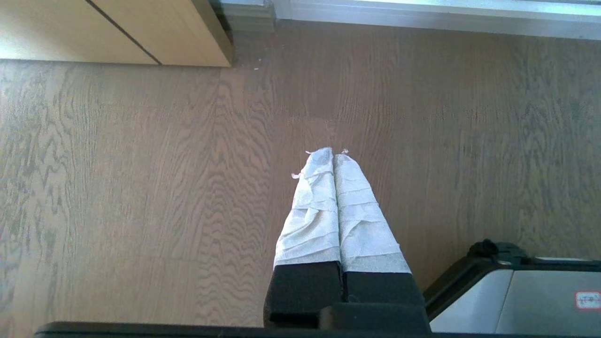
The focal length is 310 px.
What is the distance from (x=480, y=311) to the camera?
0.388m

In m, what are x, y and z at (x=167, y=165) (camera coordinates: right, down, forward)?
(-0.289, -0.015, 0.657)

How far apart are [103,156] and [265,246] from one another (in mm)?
405

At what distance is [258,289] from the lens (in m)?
0.630

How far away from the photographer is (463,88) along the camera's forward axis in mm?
661

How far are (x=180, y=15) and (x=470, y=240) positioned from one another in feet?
2.248

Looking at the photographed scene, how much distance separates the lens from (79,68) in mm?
677

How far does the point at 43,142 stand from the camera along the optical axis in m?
0.671

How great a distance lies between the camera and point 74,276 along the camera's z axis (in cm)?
64.7

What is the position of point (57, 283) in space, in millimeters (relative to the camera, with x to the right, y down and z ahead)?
(-521, 237, 647)

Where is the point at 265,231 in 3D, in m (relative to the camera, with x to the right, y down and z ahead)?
(-0.076, 0.122, 0.641)

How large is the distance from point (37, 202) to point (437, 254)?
34.24 inches

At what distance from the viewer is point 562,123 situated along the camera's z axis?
65.0 centimetres

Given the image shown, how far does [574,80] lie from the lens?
656mm

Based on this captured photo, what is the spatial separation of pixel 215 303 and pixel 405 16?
2.363ft

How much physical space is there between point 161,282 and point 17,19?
21.25 inches

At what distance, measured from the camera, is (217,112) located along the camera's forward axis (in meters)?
0.665

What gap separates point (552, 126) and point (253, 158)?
2.116 feet
